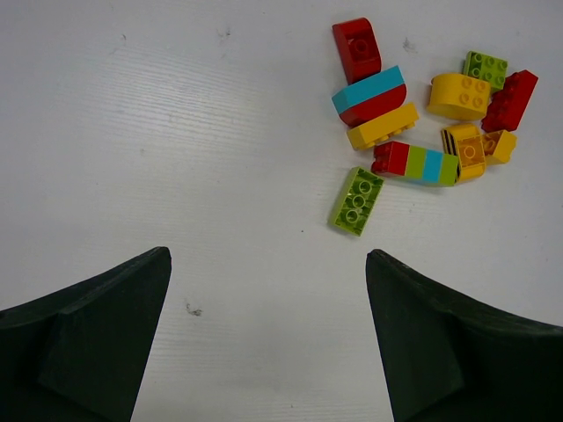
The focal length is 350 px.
The yellow brick seen at <374, 132> appears at a camera distance of 329 millimetres.
In real life, the yellow brick seen at <374, 132> is about 69 millimetres long.
The estimated length of the green brick seen at <354, 204> is 62 millimetres.
